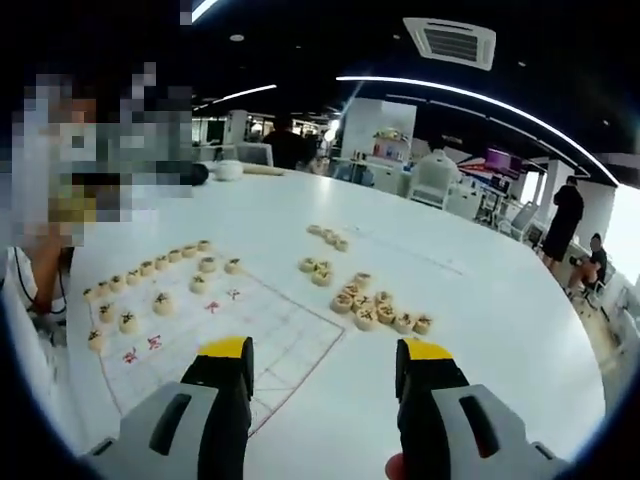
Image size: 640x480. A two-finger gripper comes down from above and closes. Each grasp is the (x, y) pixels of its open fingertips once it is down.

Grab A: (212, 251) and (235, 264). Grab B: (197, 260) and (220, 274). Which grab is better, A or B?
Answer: B

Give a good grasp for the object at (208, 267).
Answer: [[192, 269], [222, 264]]

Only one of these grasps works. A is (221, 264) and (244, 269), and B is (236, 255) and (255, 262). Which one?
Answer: A

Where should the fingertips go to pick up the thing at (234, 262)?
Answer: [[220, 277], [244, 258]]

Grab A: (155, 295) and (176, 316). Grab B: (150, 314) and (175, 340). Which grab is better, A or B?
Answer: A

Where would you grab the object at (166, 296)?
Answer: [[153, 300], [177, 310]]

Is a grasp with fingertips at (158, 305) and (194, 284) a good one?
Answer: No

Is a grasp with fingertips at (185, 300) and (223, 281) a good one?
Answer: No

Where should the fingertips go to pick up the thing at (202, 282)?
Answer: [[183, 289], [214, 282]]

